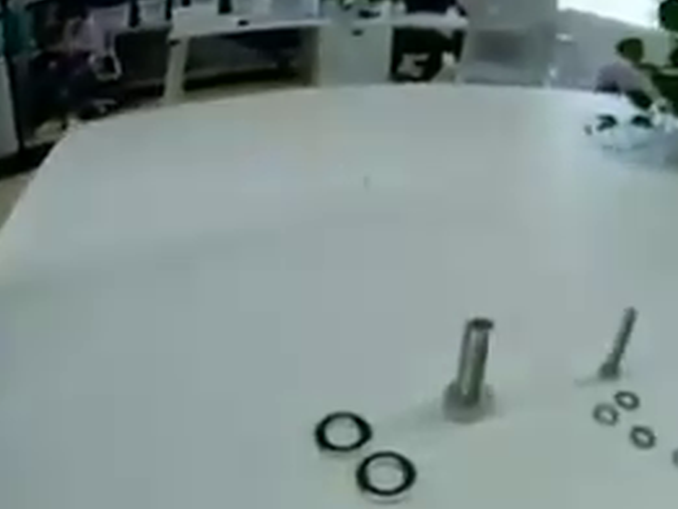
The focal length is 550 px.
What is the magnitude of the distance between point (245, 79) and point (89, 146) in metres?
3.990

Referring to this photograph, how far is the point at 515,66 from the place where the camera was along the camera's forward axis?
2.539 m

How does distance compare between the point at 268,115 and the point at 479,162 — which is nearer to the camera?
the point at 479,162

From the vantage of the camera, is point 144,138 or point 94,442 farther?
point 144,138

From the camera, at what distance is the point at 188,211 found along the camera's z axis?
0.626 meters

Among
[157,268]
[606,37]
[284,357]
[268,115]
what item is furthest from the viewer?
[606,37]

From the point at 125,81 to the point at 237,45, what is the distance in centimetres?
101.1

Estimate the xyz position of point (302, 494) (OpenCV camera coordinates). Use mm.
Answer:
(-23, 132, 287)

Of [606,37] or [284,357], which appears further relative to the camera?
[606,37]

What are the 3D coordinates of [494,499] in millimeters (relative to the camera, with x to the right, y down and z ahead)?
(86, 136, 276)

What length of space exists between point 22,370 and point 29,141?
150.78 inches

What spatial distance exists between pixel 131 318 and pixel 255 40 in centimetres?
473.1

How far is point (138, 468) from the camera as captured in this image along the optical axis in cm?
30.7

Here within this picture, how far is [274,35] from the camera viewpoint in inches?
184.37

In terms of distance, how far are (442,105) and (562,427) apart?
0.846m

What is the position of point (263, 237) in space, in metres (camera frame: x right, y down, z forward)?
(-0.076, -0.019, 0.557)

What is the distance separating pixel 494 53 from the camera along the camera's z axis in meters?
2.494

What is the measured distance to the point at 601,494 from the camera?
0.895 feet

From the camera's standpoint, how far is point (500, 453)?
306 millimetres

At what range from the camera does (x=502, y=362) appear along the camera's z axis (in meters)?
0.380

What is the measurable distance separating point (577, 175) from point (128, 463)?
27.04 inches

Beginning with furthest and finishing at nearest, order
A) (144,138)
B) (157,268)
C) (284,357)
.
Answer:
(144,138) > (157,268) > (284,357)

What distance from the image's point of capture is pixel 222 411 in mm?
347
